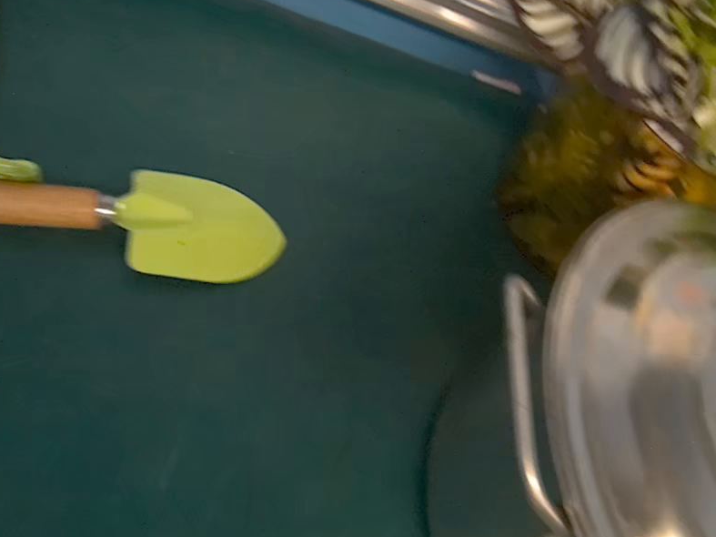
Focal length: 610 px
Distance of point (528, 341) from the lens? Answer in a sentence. The depth of point (528, 341) is 261 millimetres.
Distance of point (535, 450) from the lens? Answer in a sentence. The depth of point (535, 450) is 234 millimetres.
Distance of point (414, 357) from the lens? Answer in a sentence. The depth of point (414, 357) is 426 millimetres.
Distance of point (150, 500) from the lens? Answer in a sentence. The depth of point (150, 500) is 347 millimetres.
